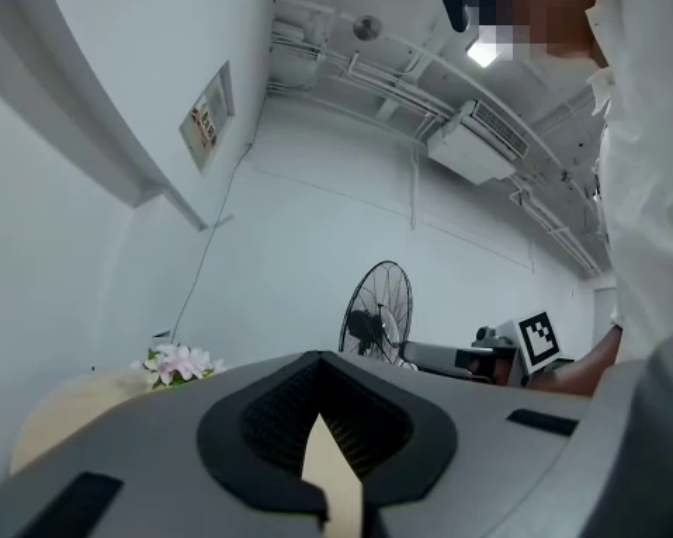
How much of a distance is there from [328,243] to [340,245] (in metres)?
0.116

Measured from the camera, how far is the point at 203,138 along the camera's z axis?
940mm

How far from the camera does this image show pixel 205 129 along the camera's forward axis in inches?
36.85

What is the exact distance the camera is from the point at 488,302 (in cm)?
239.1

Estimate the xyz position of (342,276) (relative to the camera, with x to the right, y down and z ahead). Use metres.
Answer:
(0.049, 0.062, 1.835)

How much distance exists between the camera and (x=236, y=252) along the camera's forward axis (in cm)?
156.7

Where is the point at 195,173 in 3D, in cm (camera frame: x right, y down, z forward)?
(-76.9, -51.6, 94.5)

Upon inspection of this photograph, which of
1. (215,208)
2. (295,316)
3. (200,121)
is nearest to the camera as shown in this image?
(200,121)

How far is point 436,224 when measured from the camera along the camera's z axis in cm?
223.3

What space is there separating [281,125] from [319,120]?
41.9cm

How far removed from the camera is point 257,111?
1.615m

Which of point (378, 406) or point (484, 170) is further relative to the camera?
point (484, 170)

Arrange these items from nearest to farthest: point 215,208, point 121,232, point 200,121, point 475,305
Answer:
point 121,232
point 200,121
point 215,208
point 475,305

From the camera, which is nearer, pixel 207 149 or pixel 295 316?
pixel 207 149

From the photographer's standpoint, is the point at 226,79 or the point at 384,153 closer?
the point at 226,79

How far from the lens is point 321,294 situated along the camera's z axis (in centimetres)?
176.1

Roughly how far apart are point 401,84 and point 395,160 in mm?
795

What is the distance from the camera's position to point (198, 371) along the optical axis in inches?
17.77

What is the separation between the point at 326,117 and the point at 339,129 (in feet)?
0.665

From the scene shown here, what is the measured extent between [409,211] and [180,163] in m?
2.034

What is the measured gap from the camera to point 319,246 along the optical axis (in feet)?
5.891

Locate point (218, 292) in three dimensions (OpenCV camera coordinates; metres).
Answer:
(-0.904, 0.200, 1.496)

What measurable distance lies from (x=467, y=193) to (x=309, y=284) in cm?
234.3
